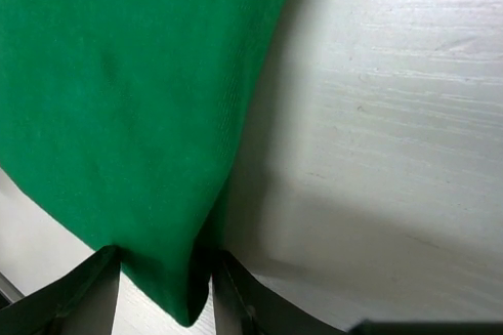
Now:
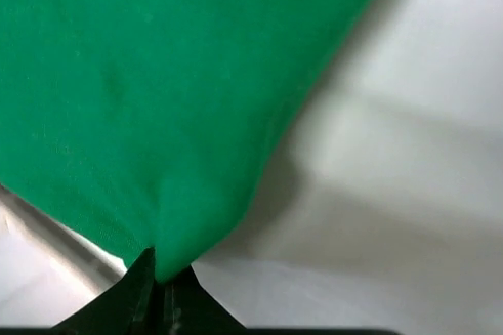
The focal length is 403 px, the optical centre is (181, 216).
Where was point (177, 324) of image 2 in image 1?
on the gripper
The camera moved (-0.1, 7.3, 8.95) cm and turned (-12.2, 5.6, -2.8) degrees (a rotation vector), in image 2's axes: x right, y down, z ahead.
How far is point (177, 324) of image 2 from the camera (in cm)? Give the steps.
Match in image 1: it moves with the camera, so can't triangulate
Depth by eye ≈ 8.1 cm
